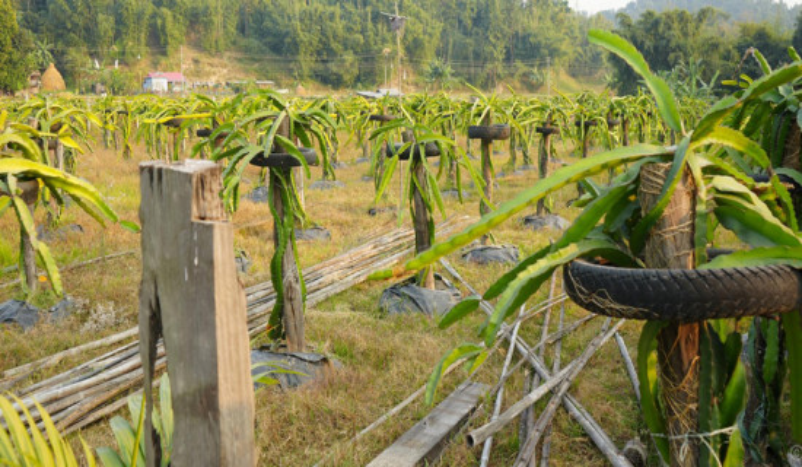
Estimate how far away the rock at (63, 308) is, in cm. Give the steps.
Edge pixels: (48, 319), (77, 300)
Actual size ≈ 26.3 cm
Size in the image = sqrt((77 - 48)^2 + (319 - 300)^2) = 35 px
Focal length ≈ 630 px
Distance from the camera = focal length * actual size / size in the image = 630 * 26.3 / 35 = 473.4 cm
